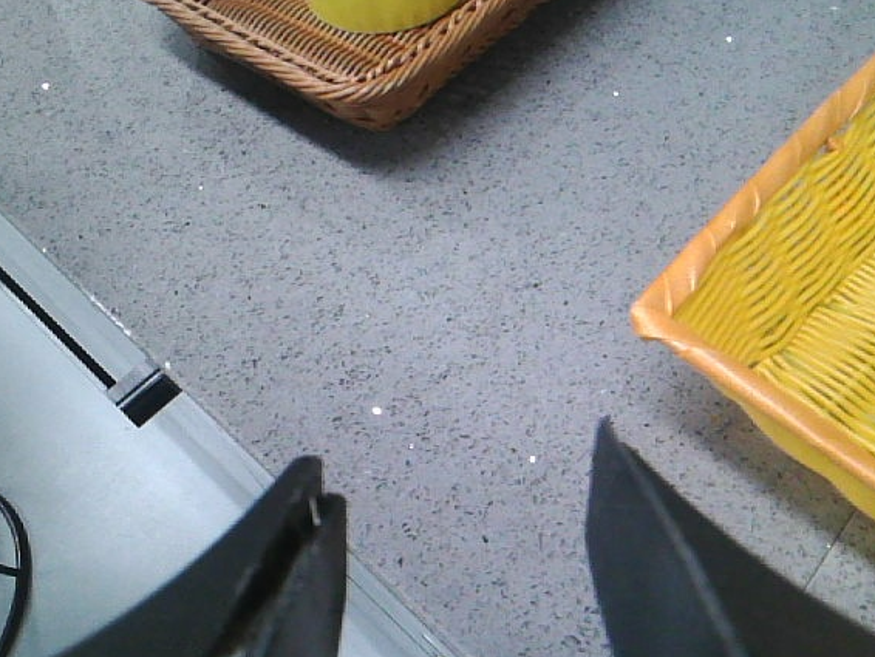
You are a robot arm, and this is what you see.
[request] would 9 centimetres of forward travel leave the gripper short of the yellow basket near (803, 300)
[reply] yep
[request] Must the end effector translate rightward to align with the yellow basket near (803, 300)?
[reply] yep
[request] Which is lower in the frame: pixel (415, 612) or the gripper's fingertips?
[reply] pixel (415, 612)
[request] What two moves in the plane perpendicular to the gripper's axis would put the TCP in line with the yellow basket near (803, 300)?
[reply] 14.8 centimetres right and 4.5 centimetres down
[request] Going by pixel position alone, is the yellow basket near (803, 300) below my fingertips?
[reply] nope
